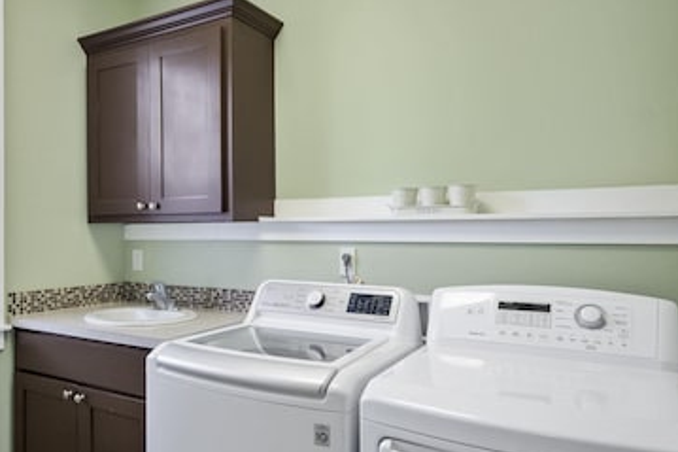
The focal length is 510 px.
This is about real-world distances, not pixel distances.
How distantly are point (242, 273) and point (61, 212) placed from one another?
941mm

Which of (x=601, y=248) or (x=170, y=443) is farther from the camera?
(x=601, y=248)

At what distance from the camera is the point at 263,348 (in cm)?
172

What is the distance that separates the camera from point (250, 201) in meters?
2.20

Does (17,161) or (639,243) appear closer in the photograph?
(639,243)

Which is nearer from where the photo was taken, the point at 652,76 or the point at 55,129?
the point at 652,76

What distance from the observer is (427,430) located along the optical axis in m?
1.06

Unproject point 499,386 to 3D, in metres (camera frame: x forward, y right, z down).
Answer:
(1.19, 0.36, 0.37)

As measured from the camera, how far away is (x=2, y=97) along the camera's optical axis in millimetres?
2100

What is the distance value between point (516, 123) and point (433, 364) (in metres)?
0.98

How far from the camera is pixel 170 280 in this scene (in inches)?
102

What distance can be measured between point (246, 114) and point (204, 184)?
13.9 inches

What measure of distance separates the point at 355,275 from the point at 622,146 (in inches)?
40.3

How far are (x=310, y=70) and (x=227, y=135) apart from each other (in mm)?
500

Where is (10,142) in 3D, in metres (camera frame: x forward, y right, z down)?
(2.15, -1.47, -0.37)

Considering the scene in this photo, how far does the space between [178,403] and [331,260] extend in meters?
1.00

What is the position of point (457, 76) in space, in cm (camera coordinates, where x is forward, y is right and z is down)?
(204, 43, -55)

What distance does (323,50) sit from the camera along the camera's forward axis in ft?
7.55

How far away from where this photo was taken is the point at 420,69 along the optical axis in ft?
6.92

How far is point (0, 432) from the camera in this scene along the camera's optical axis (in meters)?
2.03

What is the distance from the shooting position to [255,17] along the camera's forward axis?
2.26 meters

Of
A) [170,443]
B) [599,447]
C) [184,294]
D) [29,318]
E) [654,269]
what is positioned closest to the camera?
[599,447]

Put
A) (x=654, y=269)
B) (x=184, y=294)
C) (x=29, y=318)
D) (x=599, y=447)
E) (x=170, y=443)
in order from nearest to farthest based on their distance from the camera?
(x=599, y=447) < (x=170, y=443) < (x=654, y=269) < (x=29, y=318) < (x=184, y=294)
